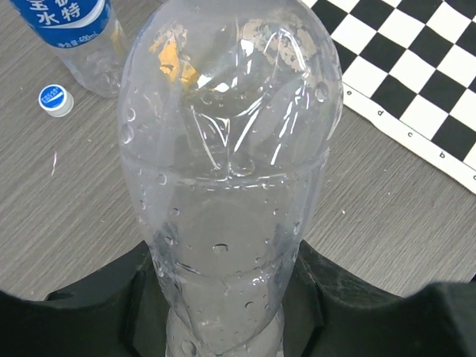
Assuming x increases rightward, does the cap at (56, 99) have a smaller x-coordinate than the image's centre pixel? yes
To turn away from the wider bottle at (75, 24), should the wrist camera pan left or right? right
